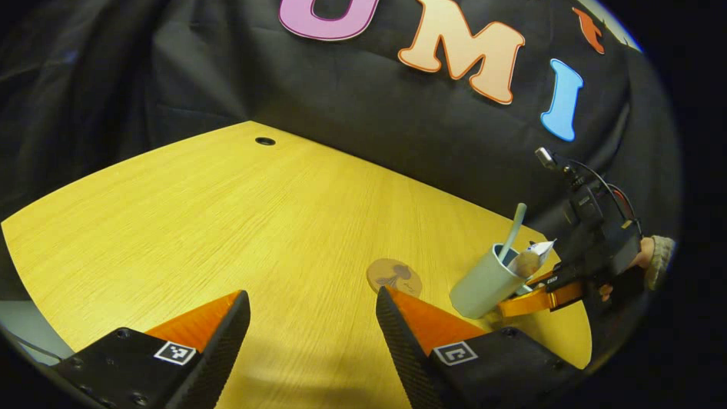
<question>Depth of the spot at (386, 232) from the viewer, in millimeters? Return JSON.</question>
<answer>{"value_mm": 410}</answer>
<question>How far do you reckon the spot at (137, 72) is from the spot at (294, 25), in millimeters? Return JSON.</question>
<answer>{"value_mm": 475}</answer>
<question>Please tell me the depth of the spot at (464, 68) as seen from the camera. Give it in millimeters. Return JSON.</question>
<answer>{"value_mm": 531}</answer>
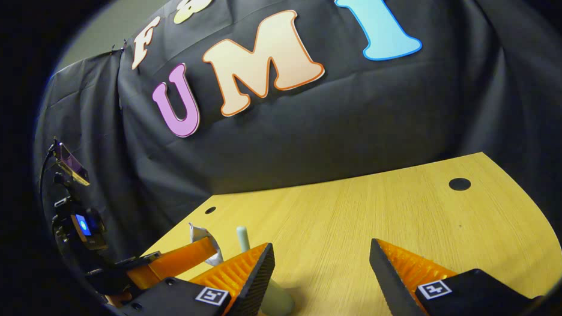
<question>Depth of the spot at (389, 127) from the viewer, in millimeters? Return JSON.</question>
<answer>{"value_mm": 458}</answer>
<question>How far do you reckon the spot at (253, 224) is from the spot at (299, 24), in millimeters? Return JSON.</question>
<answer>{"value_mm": 687}</answer>
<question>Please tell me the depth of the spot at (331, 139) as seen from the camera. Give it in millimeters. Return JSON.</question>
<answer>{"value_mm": 547}</answer>
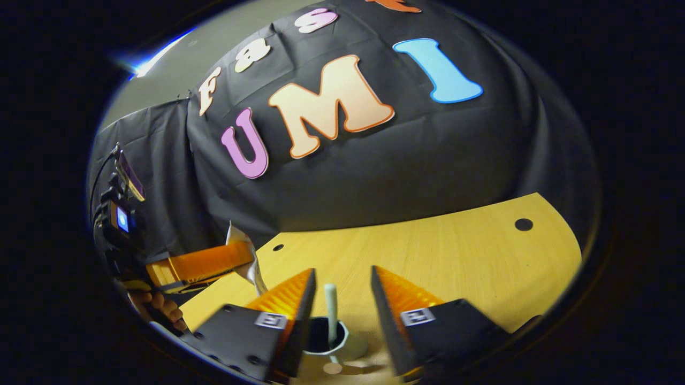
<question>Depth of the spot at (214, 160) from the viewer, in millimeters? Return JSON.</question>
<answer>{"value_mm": 728}</answer>
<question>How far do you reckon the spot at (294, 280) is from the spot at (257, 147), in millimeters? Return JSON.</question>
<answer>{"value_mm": 648}</answer>
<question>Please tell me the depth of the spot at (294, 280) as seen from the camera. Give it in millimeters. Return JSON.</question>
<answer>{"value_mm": 116}</answer>
